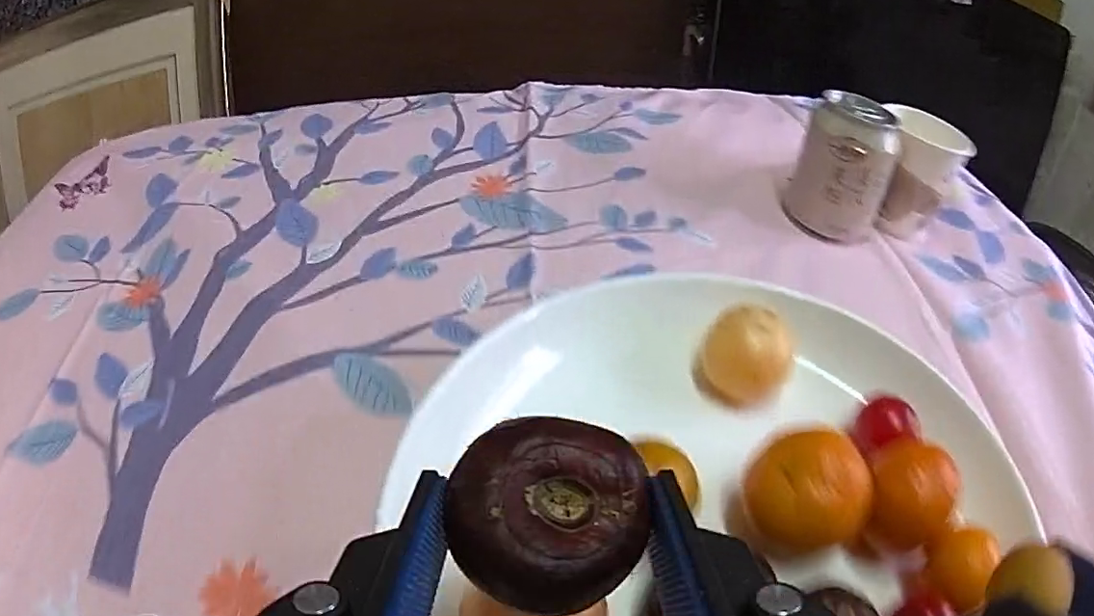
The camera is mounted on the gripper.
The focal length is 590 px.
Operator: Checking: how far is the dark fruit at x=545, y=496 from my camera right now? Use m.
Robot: About 0.11 m
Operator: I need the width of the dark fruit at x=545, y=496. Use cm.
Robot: About 4 cm
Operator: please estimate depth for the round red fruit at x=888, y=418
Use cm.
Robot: About 22 cm
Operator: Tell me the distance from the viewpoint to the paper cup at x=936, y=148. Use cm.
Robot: About 32 cm
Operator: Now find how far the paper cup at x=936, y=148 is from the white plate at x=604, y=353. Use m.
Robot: About 0.28 m
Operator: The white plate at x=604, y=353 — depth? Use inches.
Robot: About 10 in
